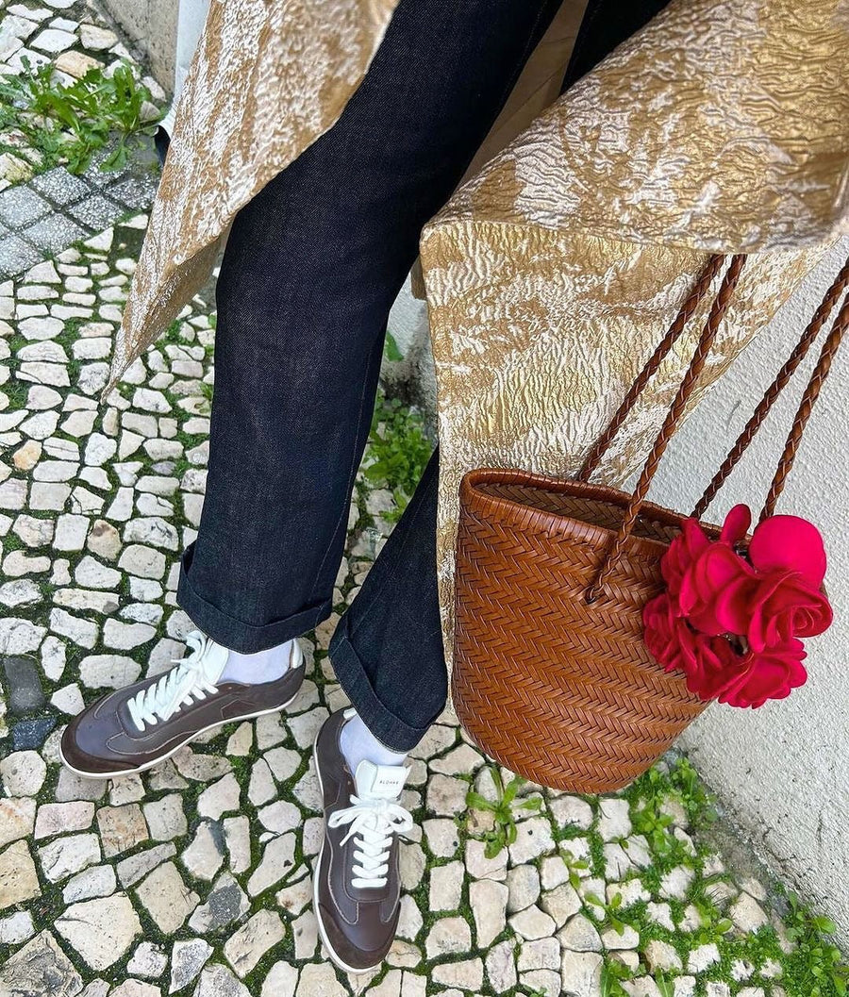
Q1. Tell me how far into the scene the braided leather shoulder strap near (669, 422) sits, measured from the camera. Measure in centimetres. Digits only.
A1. 91.0

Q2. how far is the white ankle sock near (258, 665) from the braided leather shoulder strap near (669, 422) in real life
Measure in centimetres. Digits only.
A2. 54.2

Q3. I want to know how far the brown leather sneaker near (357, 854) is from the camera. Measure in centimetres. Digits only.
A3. 122.3

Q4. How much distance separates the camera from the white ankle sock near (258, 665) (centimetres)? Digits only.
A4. 128.5

